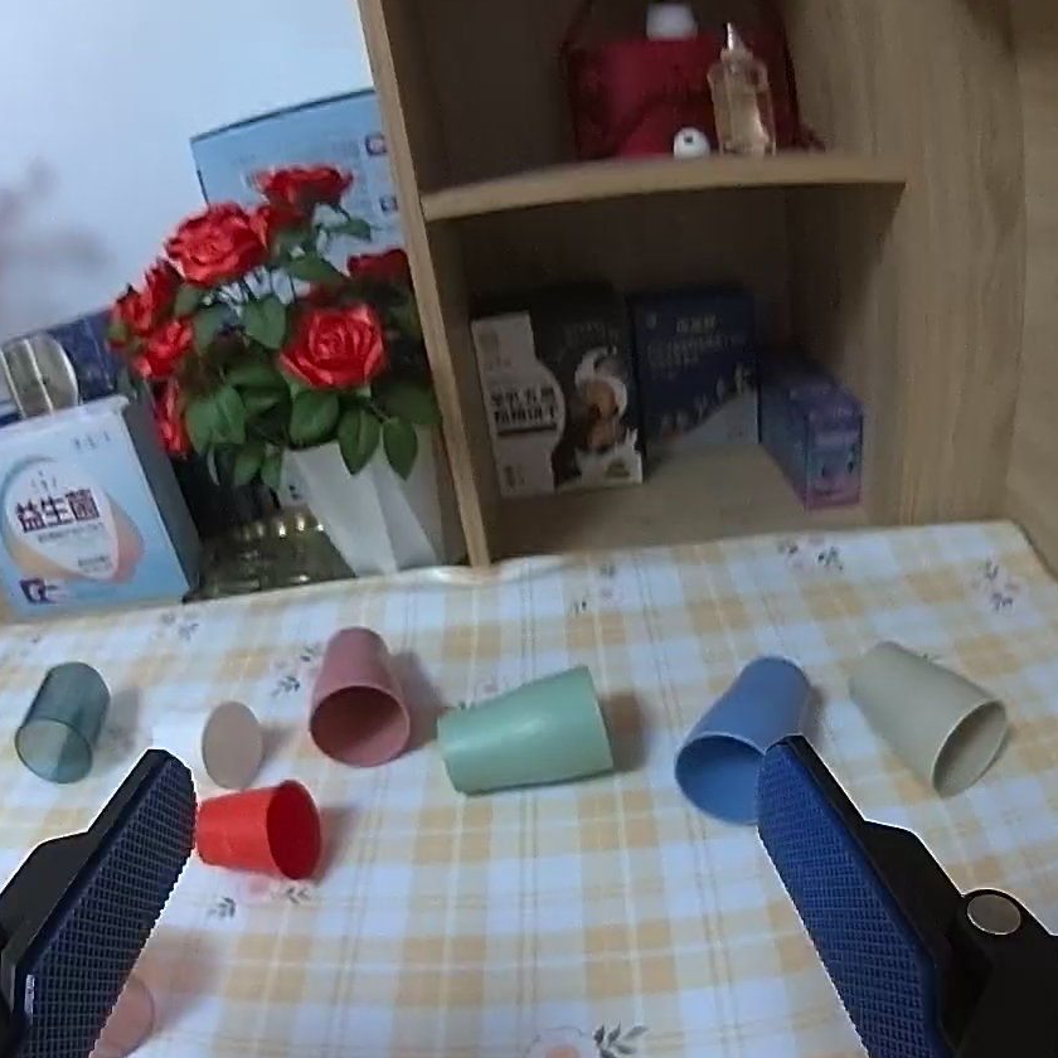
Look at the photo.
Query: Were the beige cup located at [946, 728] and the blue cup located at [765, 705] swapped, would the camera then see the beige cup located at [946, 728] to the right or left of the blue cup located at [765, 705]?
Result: left
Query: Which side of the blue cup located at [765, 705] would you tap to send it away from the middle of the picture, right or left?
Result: left
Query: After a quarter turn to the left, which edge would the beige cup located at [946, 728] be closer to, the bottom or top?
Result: top
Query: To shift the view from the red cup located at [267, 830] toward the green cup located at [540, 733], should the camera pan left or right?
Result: right
